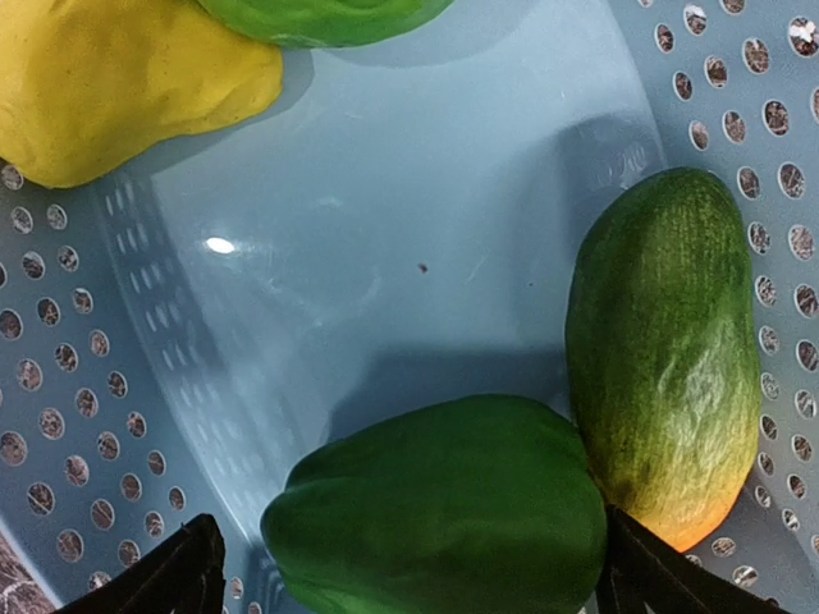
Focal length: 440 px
As seen in the frame, should the blue basket at (383, 191) be carried up or down to reach the green pepper? down
So to get the green pepper to the blue basket at (383, 191), are we moving it closer to the camera or farther from the camera? farther
